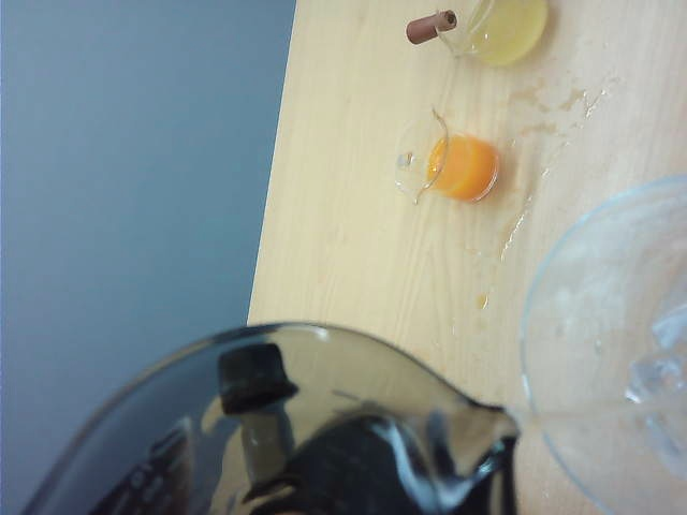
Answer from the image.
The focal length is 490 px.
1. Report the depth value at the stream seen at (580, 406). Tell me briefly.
Around 29.9 cm.
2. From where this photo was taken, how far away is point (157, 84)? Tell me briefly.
Maybe 62.4 cm.
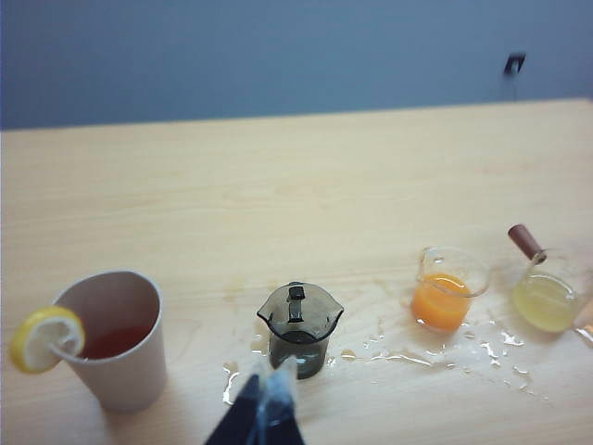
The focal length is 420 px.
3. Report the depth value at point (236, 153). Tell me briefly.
Around 60.3 cm.
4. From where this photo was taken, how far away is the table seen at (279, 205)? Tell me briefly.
Maybe 52.4 cm.
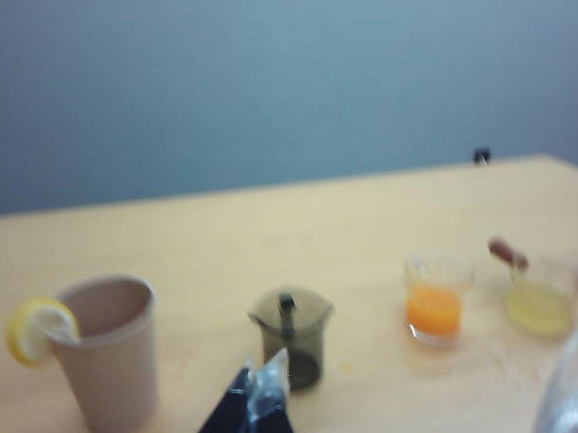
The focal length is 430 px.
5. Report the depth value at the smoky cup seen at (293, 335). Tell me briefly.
Around 32.6 cm.
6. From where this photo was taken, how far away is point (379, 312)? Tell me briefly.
Maybe 44.4 cm.
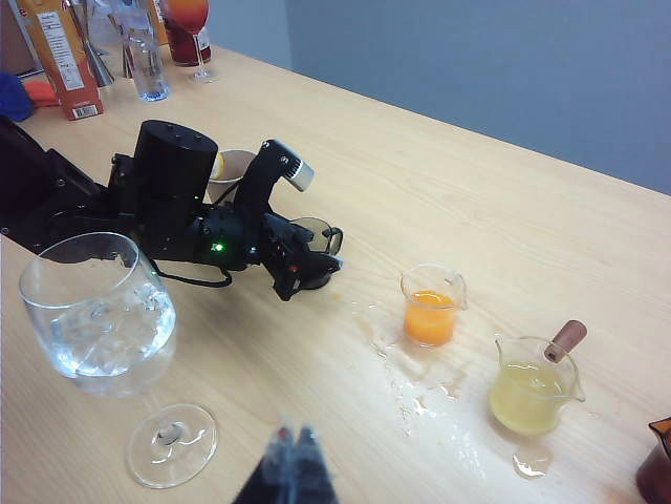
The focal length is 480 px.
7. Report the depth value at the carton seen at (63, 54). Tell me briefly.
Around 80.8 cm.
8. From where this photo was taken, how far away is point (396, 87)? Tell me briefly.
Maybe 157.9 cm.
